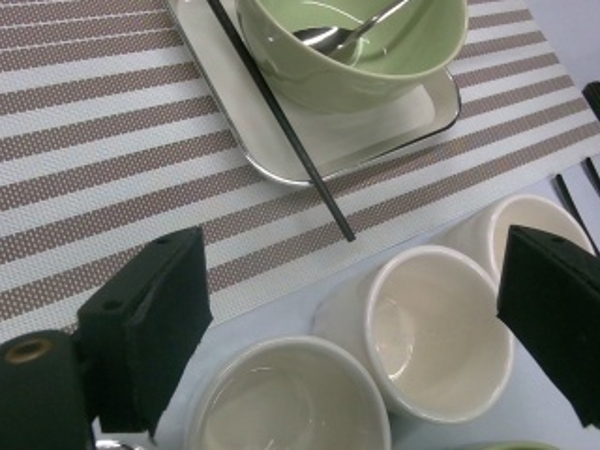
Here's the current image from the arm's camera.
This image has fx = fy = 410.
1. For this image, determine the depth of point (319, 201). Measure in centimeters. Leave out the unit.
22.4
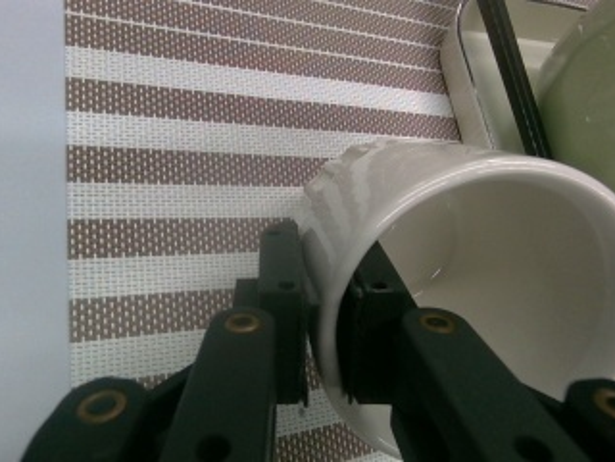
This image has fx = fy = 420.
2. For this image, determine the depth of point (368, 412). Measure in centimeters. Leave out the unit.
9.1
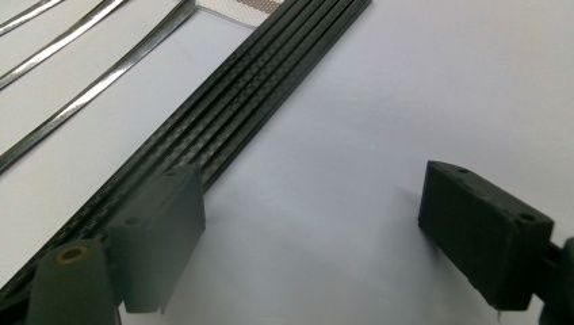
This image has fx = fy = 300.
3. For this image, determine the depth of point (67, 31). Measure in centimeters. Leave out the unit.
15.6
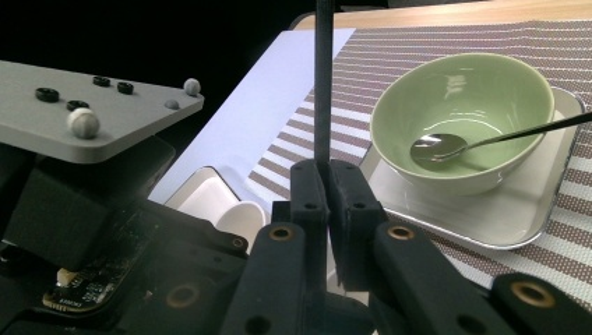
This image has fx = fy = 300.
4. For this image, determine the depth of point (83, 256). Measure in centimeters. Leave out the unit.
8.9
